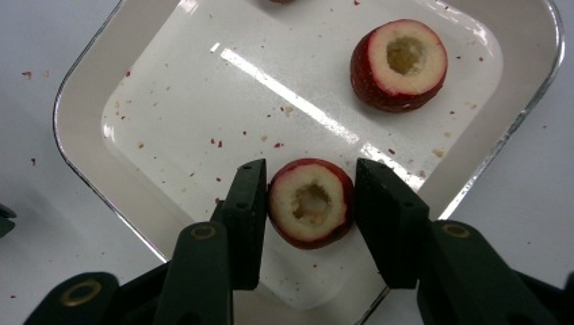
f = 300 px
| the red fruit slice at pixel x=312, y=184 z distance from camera | 8.3cm. |
| the red fruit slice at pixel x=312, y=184 ↔ the shallow white rectangular tray at pixel x=206, y=87 distance | 7.4cm. |
| lens-to-shallow white rectangular tray distance | 12.9cm. |
| estimated width of the red fruit slice at pixel x=312, y=184 | 2.3cm. |
